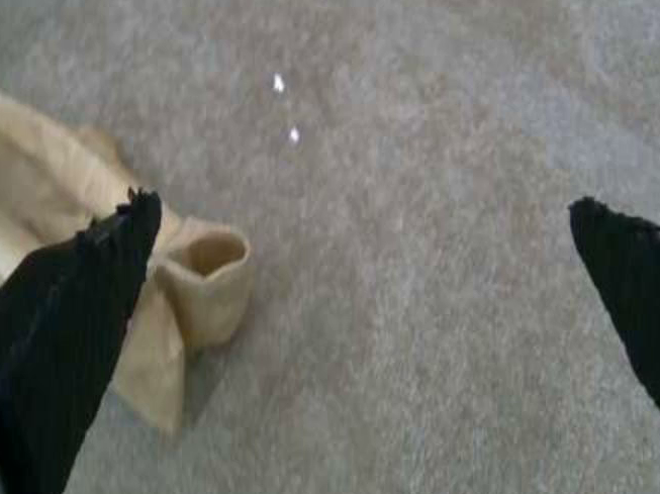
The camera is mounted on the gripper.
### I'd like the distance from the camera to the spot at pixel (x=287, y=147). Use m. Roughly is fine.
It's roughly 0.31 metres from the lens.

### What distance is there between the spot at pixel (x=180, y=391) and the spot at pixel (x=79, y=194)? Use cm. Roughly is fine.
Best guess: 9 centimetres.

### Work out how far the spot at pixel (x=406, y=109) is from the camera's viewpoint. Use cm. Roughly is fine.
34 centimetres or so.

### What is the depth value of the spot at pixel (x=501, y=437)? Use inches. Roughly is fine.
Looks like 11 inches.

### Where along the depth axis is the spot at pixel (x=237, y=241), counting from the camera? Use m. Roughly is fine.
Close to 0.21 metres.

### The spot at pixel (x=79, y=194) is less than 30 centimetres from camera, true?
Yes.

